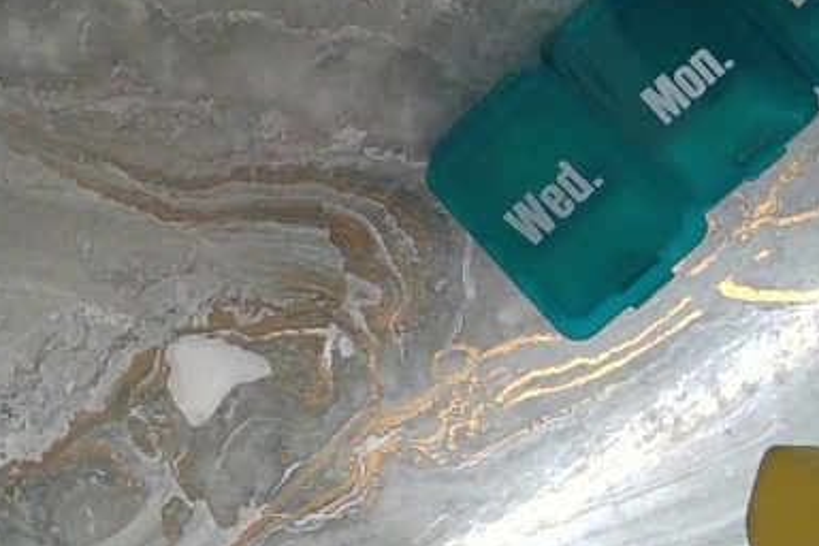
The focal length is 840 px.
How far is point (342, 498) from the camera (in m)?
0.177
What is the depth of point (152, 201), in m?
0.170
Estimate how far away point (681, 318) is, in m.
0.167
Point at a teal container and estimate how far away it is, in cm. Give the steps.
Position in the image: (583, 220)
Endpoints: (475, 106), (650, 292)
Size in pixels = √((650 - 475)² + (292 - 106)²) = 255 px
Actual size ≈ 4.1 cm
Distance = focal length × actual size / size in pixels = 840 × 4.1 / 255 = 13.5 cm
